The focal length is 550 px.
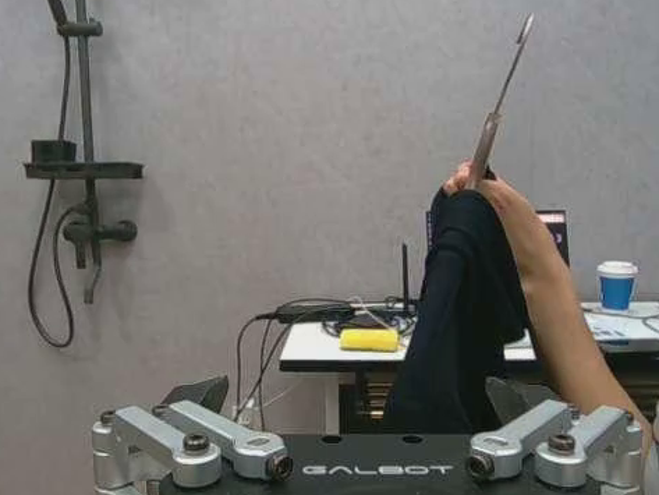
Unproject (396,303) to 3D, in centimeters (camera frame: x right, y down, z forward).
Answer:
(16.8, 14.1, 137.1)

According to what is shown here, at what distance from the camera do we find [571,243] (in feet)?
4.79

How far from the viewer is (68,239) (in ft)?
4.80

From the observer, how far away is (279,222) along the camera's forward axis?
4.860ft

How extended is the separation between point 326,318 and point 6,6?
1.18 m

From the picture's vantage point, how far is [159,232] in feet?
4.90

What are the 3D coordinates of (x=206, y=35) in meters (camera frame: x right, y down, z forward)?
(-0.321, -0.555, 1.435)

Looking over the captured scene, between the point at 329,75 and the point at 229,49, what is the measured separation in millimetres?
272

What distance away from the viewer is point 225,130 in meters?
1.46

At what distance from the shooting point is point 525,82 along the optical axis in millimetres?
1416

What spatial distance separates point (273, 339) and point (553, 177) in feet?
2.86

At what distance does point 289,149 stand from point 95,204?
0.53m

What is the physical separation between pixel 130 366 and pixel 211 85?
0.81 metres

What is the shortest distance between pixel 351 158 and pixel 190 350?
2.290ft

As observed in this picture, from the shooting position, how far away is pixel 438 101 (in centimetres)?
143.3

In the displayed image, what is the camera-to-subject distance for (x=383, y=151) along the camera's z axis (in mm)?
1452

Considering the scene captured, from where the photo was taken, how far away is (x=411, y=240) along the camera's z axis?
1.47m

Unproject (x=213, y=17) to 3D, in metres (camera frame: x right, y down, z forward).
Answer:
(-0.302, -0.600, 1.429)
